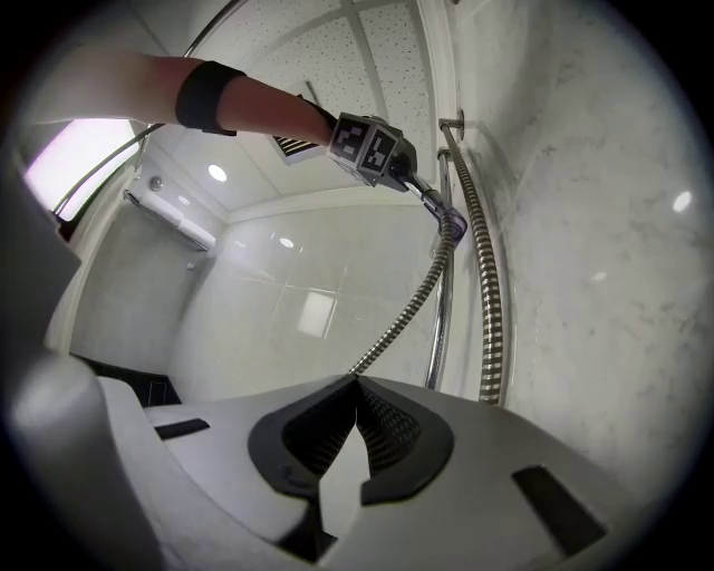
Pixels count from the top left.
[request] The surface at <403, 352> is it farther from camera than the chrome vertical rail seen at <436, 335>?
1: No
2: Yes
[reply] 2
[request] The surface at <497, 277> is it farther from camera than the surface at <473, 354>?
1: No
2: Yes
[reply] 1
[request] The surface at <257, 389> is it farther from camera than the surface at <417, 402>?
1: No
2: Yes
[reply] 2
